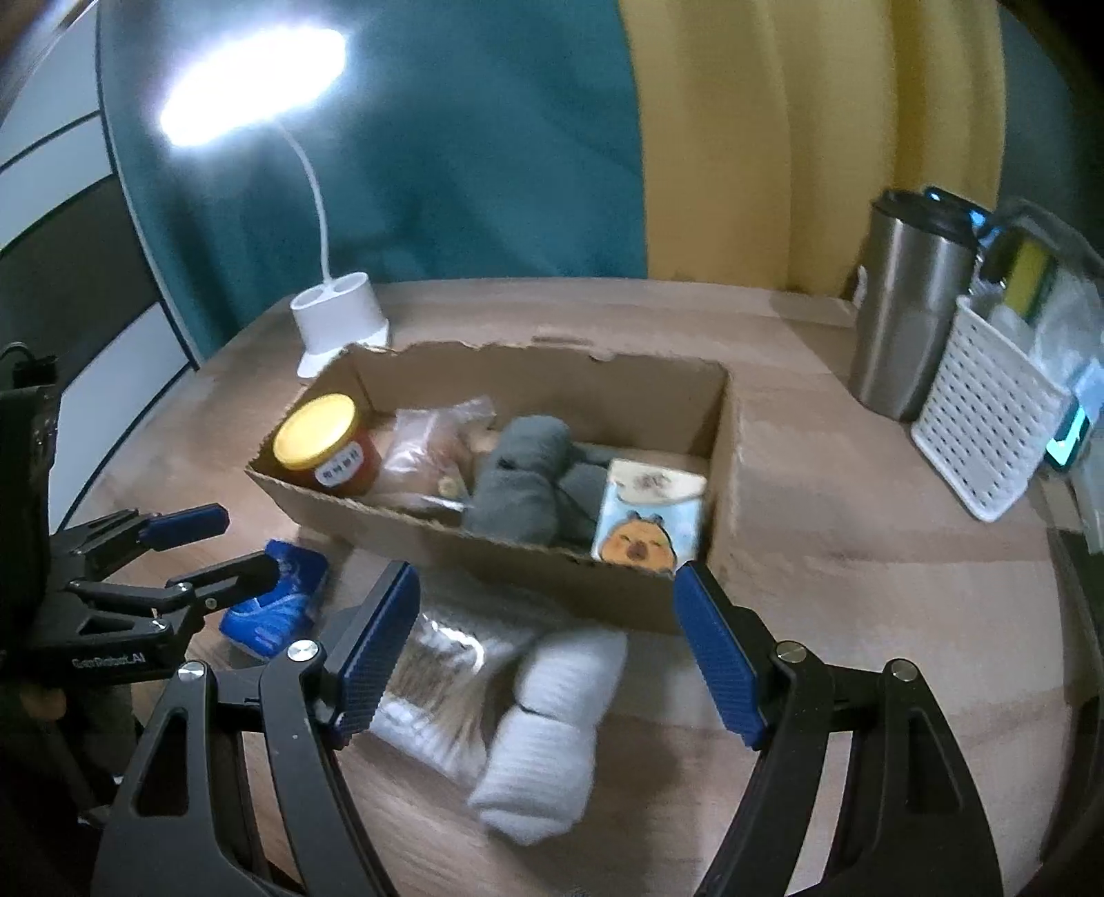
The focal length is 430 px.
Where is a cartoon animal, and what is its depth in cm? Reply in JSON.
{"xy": [638, 540], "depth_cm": 17.8}
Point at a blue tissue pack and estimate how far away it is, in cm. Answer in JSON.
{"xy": [270, 621], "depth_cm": 18.2}
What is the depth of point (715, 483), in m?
0.200
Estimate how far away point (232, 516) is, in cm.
26.6
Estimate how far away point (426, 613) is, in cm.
17.1
